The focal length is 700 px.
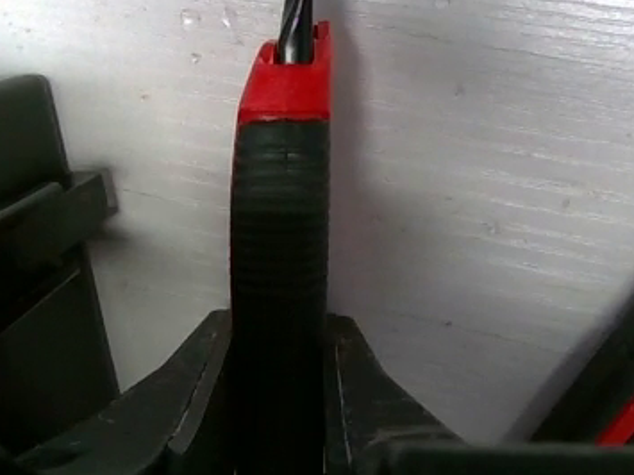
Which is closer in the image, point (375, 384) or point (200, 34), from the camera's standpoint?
point (375, 384)

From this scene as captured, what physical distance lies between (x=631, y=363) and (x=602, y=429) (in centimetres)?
1.5

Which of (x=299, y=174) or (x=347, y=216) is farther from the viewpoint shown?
(x=347, y=216)

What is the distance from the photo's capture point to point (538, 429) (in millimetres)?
149

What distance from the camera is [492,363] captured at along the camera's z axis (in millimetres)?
147

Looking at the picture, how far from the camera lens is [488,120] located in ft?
0.43

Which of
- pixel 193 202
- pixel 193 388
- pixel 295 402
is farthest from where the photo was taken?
pixel 193 202

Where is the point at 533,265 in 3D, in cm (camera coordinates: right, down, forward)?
(4.3, 0.5, 13.8)

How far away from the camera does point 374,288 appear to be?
14.6cm

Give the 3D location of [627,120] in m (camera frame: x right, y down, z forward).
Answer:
(0.056, -0.021, 0.126)

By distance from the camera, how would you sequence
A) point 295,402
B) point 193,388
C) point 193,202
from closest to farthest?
point 193,388 → point 295,402 → point 193,202

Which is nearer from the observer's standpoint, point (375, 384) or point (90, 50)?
point (375, 384)

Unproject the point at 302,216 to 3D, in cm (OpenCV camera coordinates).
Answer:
(-0.2, -0.3, 11.7)

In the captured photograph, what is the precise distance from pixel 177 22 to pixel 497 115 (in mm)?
62

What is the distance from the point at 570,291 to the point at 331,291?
0.05m

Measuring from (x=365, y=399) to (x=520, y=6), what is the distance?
74 mm

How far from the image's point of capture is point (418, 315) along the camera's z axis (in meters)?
0.15

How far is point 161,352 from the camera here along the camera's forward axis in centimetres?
16.1

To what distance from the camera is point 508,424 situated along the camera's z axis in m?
0.15

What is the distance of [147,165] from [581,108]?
0.09 meters

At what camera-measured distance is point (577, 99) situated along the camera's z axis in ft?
0.41

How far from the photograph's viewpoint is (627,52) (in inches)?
4.81

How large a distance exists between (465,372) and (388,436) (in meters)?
0.07
